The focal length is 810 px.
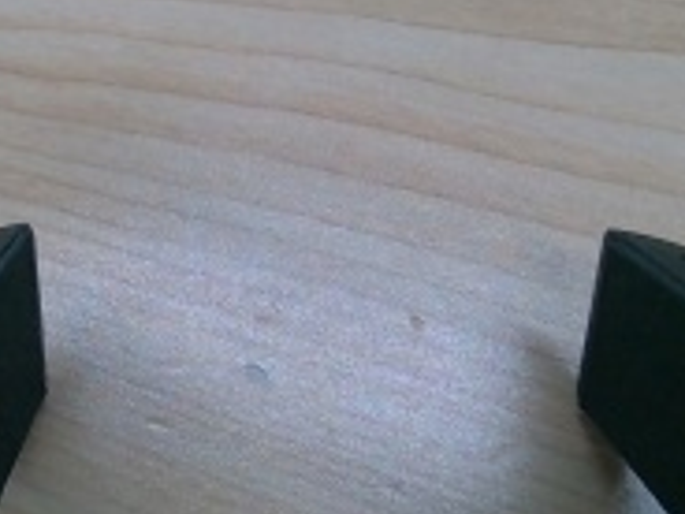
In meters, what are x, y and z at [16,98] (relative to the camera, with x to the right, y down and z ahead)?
(-0.051, -0.025, 0.120)

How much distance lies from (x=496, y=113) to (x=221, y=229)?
47mm

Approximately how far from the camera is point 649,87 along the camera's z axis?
0.134m

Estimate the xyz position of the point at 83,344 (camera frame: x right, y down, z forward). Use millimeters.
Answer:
(-34, 11, 103)

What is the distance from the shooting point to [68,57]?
0.410ft

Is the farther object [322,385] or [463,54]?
[463,54]

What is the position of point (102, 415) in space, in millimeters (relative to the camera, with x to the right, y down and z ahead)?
(-30, 20, 99)

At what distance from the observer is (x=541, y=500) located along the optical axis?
10.0 centimetres

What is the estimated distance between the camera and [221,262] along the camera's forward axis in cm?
11.1

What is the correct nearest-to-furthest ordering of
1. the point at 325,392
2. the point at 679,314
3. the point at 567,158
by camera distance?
the point at 679,314, the point at 325,392, the point at 567,158

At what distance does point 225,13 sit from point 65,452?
0.076 metres

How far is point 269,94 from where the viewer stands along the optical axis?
12.6cm

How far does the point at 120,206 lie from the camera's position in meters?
0.113

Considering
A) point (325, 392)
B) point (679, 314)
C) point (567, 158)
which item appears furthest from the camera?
point (567, 158)

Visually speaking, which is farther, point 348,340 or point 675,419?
point 348,340

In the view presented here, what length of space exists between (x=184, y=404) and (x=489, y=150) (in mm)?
59

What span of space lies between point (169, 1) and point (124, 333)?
0.060 metres

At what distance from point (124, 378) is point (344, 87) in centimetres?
5.7

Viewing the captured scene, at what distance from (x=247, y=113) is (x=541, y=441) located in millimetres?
63

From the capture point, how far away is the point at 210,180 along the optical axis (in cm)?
11.7

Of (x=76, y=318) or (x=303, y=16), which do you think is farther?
(x=303, y=16)

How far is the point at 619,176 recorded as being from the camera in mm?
125

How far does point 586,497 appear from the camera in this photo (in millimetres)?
101
